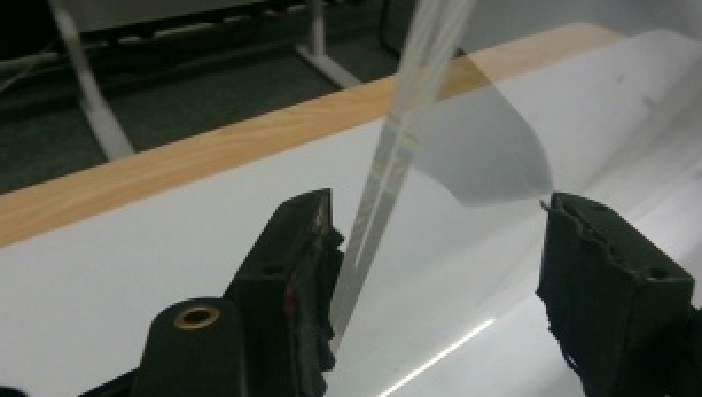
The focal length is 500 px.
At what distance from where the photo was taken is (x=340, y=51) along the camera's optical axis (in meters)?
2.009

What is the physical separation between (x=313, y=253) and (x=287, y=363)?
0.021 meters

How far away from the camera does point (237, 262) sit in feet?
0.882

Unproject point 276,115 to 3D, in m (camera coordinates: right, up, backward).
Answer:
(-0.060, 0.068, -0.421)

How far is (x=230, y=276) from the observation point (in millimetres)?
261

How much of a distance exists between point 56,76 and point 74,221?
5.836 feet

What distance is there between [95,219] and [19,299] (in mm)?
60

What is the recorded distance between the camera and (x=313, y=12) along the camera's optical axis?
182.5 cm

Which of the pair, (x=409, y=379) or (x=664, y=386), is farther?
(x=409, y=379)

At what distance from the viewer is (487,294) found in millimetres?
252

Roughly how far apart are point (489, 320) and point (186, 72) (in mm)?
1856

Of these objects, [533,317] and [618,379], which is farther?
[533,317]

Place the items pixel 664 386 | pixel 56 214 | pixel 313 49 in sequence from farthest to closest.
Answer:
pixel 313 49, pixel 56 214, pixel 664 386

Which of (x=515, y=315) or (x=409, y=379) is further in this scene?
(x=515, y=315)

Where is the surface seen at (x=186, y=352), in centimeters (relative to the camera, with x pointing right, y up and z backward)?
(-2.0, -1.9, -6.4)

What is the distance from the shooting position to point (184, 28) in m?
2.112

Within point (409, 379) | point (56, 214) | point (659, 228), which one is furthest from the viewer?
point (56, 214)

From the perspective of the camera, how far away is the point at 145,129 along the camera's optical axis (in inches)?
62.32

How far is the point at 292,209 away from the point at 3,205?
1.015 feet

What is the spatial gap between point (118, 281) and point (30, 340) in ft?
0.143

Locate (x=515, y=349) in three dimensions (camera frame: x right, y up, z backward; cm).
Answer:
(7.6, -7.1, -22.4)

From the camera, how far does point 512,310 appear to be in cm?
24.1

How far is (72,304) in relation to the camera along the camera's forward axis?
0.816 ft
